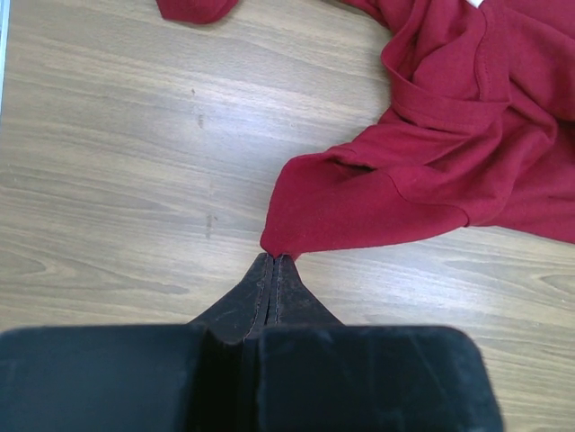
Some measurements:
Work out how far the point at (183, 21) is from the camera's viewpoint. I need it in cm. Round it. Number only.
30
What distance is the point at (194, 384) from the camera at in cm? Round it. Number only.
3
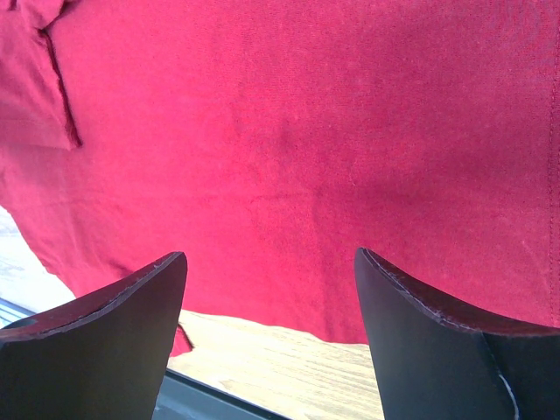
Work out how far the point at (137, 196) is from the camera's viewpoint. I need it in cm. Round it. Number only.
32
What distance is the point at (52, 96) from the camera at in cm? Round it. Number only.
32
